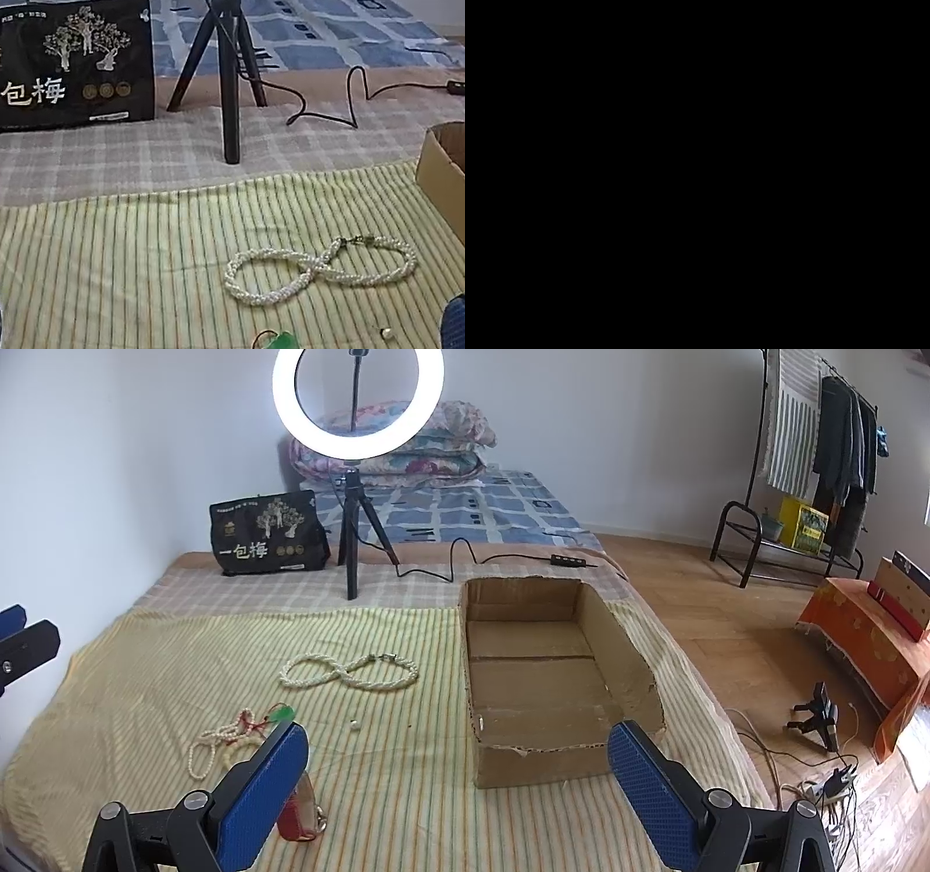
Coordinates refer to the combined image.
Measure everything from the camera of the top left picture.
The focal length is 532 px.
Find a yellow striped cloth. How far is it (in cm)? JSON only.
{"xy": [60, 270], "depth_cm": 40.9}
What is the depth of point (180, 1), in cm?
112.7
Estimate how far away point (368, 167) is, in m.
0.556
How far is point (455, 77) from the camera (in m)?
0.783
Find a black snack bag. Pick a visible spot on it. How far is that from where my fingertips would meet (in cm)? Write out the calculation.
Where the fingertips would meet: pixel (215, 279), depth ~ 13.1 cm
Black snack bag: pixel (53, 67), depth ~ 58.6 cm
Ahead = object depth - fingertip depth = 58.6 - 13.1 = 45.5 cm
Right of the fingertips ~ -18.7 cm
Down from the fingertips ~ -11.9 cm
Straight-line distance = sqrt(ahead**2 + right**2 + down**2) = sqrt(45.5**2 + (-18.7)**2 + (-11.9)**2) = 50.6 cm
